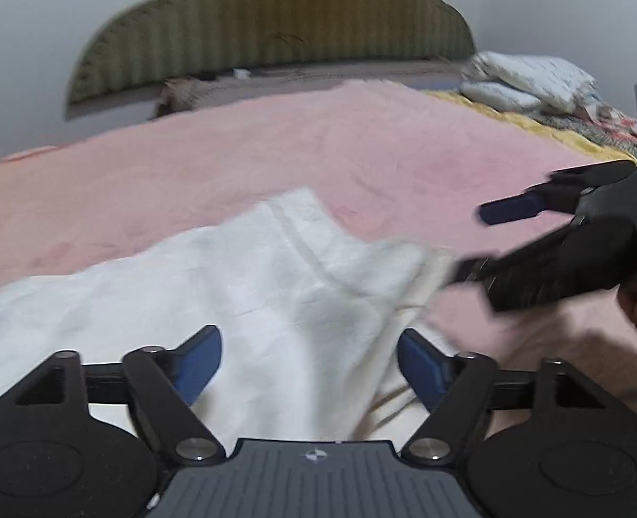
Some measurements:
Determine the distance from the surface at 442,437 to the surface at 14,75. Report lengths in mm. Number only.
1596
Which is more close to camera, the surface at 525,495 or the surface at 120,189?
surface at 525,495
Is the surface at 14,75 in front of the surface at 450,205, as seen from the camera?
No
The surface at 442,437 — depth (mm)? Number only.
66
